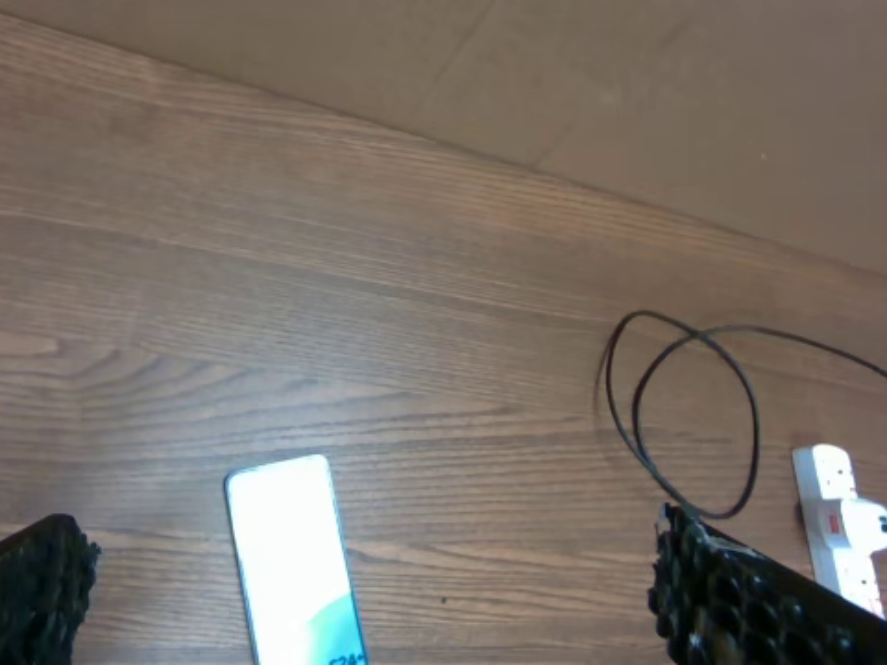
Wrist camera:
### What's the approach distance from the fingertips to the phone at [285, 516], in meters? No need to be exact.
Something like 0.26 m.

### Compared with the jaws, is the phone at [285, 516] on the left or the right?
Left for the phone at [285, 516].

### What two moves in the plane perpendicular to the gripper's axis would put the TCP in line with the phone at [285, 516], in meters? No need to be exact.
Move 0.07 m left and 0.23 m down.

